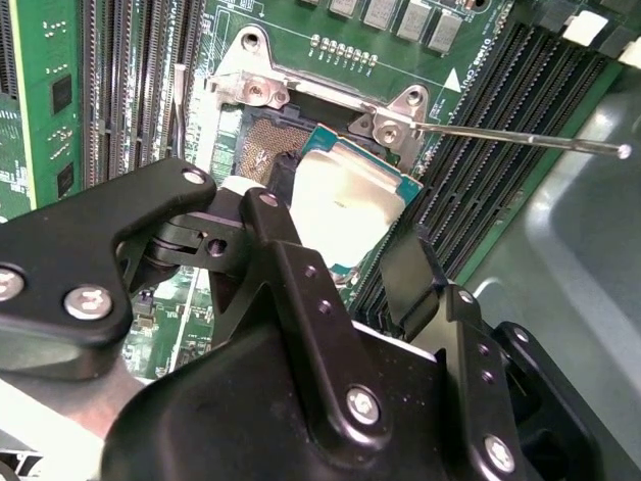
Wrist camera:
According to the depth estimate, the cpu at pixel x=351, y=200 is 14.3 centimeters from the camera.
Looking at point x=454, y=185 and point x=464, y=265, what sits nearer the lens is point x=454, y=185.
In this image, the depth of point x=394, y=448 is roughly 6.7 centimeters.
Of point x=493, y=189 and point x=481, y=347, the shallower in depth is point x=481, y=347.
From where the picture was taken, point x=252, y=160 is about 14.6 centimeters away.
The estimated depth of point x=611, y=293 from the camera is 12.7 centimeters.
